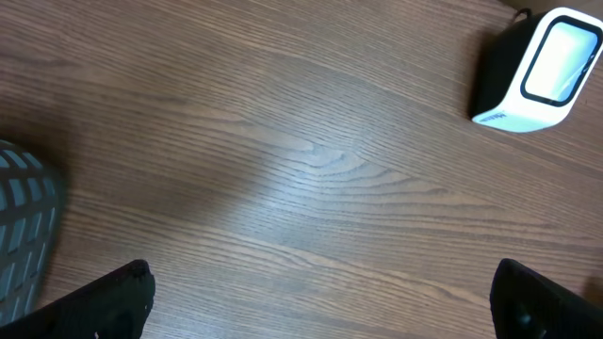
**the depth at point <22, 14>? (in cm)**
28.9

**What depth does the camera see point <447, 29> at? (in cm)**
38.2

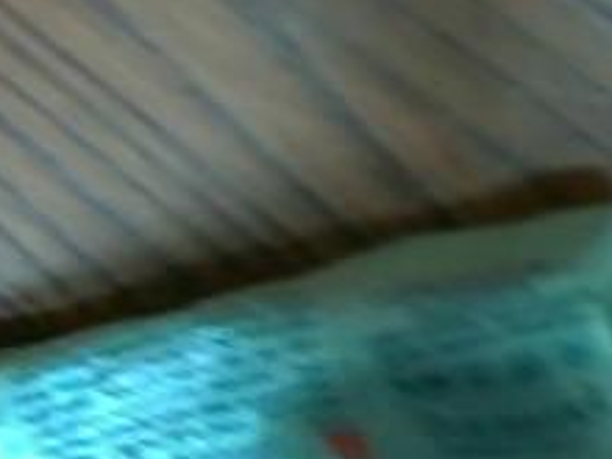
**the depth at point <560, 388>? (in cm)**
9.9

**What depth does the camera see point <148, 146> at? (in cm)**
12.6

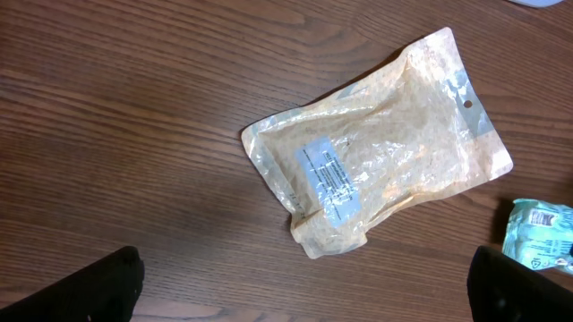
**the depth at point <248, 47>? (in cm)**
26.2

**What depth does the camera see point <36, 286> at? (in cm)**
23.7

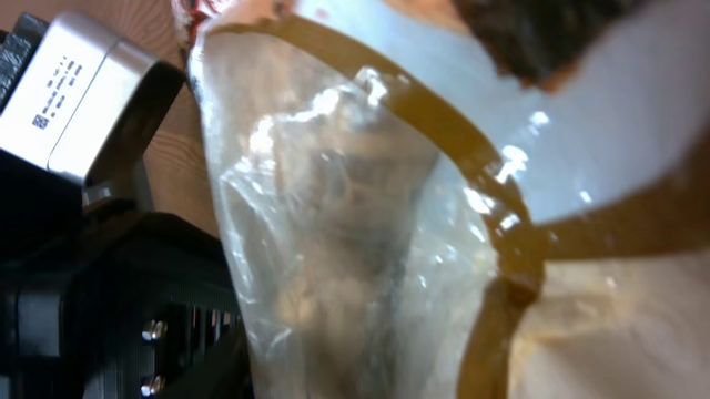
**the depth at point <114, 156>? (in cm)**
11.0

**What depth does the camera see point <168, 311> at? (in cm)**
12.3

